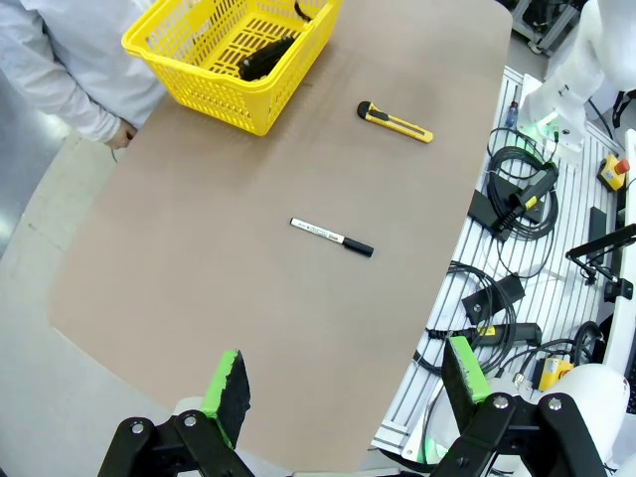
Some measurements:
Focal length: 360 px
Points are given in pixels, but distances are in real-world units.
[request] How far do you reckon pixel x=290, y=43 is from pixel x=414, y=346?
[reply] Close to 559 mm.
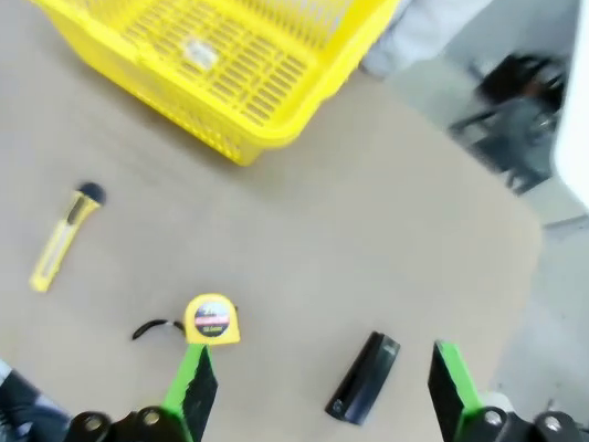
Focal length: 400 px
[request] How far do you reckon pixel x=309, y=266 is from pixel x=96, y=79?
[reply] Close to 373 mm.
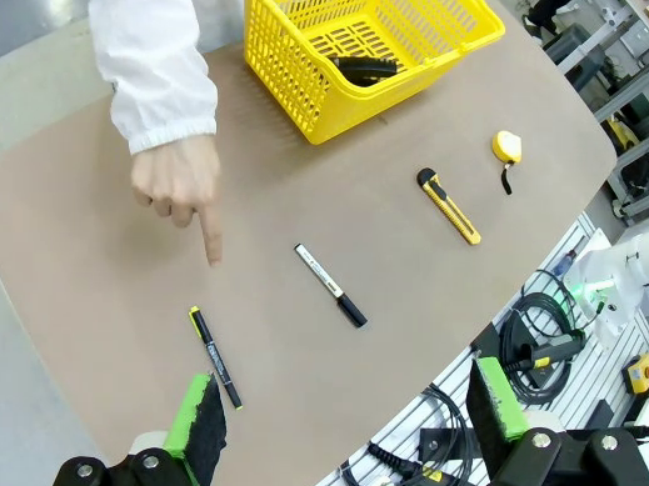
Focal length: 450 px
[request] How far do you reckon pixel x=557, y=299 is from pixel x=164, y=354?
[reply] Close to 819 mm.
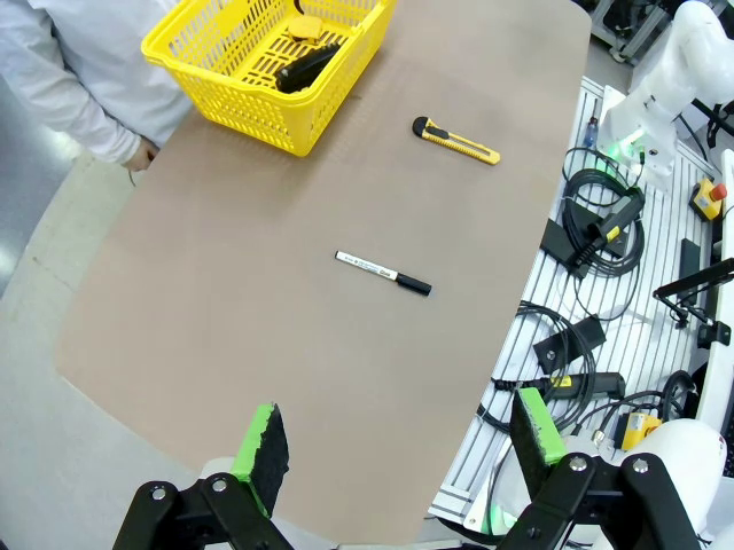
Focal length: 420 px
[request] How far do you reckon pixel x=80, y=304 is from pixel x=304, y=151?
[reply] Close to 407 mm.
